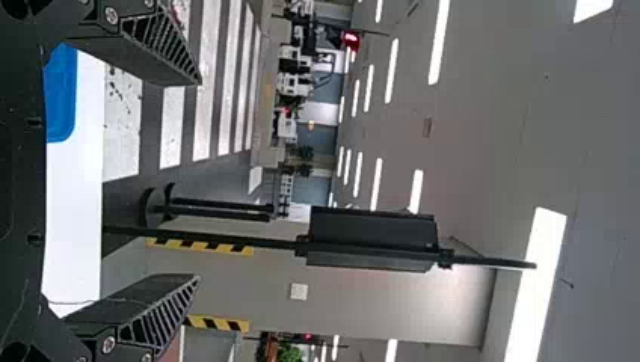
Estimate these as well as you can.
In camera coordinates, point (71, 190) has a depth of 49.4 cm.
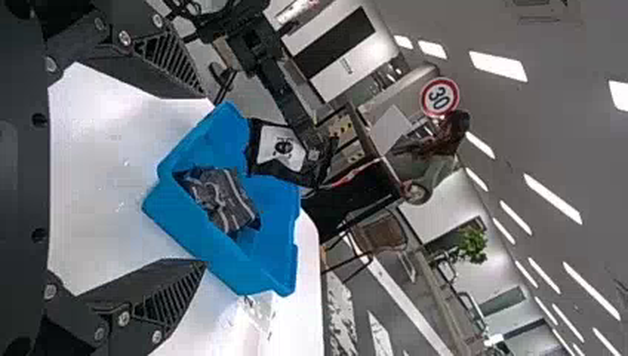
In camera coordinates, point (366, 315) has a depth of 293.9 cm.
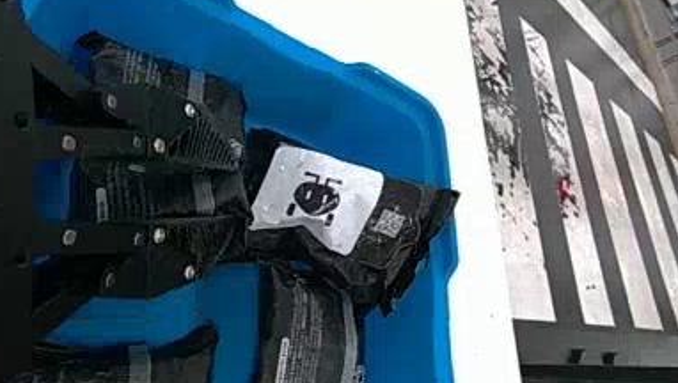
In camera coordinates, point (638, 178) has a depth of 343.0 cm.
